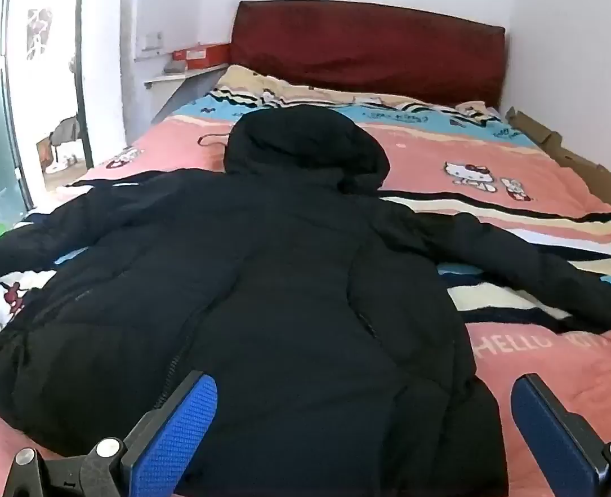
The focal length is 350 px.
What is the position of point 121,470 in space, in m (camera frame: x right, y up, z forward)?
(-0.045, -0.048, 0.059)

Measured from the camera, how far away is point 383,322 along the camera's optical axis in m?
0.306

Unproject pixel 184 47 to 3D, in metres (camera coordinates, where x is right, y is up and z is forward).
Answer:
(-0.719, 1.122, 1.639)

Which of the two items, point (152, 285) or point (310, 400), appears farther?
point (152, 285)

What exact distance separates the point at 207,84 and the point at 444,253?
165.3cm

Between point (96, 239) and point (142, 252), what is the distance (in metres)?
0.144

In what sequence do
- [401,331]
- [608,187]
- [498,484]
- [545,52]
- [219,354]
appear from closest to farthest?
[498,484] → [219,354] → [401,331] → [608,187] → [545,52]

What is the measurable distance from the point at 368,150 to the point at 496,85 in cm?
133.7

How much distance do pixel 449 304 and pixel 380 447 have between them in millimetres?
193

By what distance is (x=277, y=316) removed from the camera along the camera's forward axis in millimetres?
305

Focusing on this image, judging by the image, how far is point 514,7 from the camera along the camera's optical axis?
1276 mm

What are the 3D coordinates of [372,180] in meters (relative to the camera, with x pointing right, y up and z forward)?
(0.128, 0.133, 0.661)

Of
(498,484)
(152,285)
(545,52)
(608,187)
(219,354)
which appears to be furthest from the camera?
(545,52)

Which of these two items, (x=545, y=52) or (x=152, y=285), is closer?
(x=152, y=285)

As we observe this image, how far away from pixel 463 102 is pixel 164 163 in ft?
4.883

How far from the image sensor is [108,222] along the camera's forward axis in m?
0.495

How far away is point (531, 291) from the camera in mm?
372

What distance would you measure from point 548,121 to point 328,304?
131.4cm

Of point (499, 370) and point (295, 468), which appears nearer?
point (295, 468)

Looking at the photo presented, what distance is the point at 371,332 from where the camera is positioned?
0.291 m

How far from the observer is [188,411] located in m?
0.090

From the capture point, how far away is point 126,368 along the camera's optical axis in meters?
0.234

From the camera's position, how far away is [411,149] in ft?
3.197
